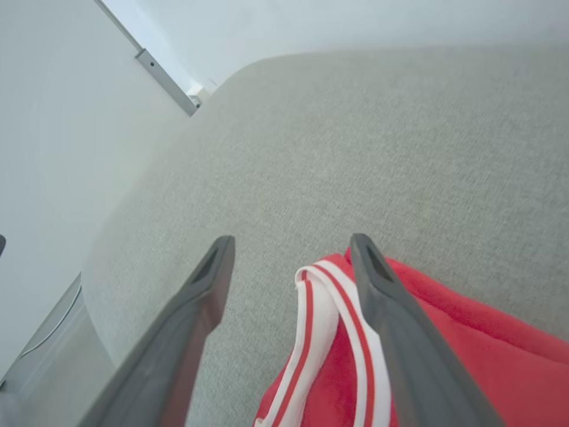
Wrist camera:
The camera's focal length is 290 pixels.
| closest between the point at 311,38 and the point at 262,273 | The point at 262,273. |
| estimated depth of the point at 204,311 | 81 mm. |
| the point at 373,216 z-depth | 214 mm. |
